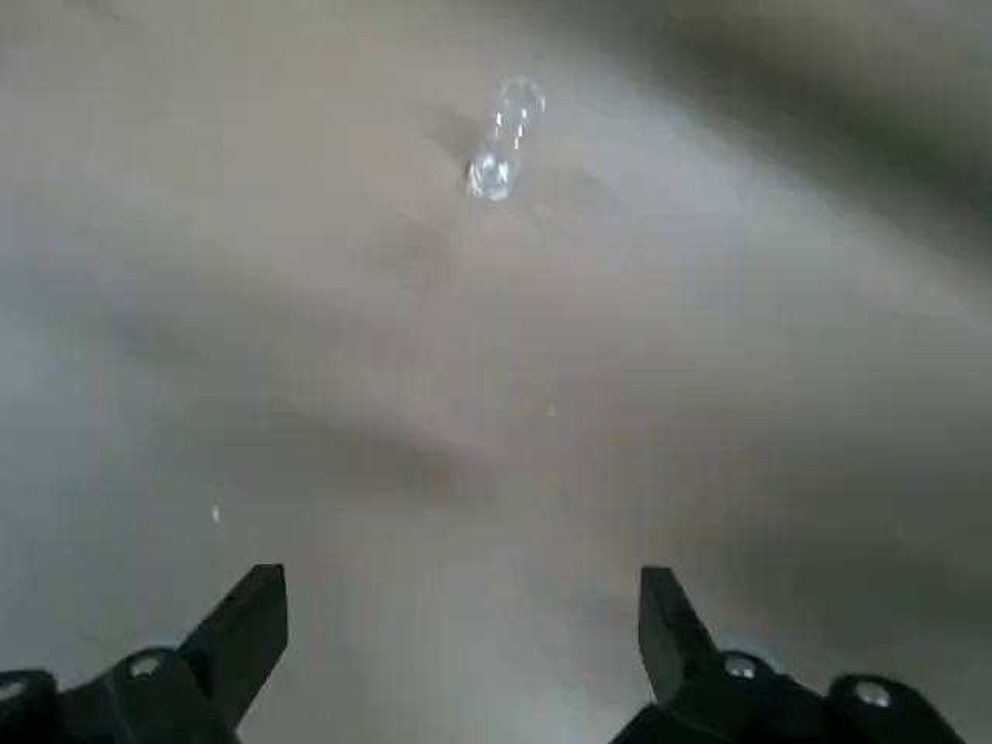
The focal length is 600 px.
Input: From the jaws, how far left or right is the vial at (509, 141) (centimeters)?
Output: Right 1.1 centimeters.
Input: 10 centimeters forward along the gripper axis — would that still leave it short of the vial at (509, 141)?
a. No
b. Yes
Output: b.
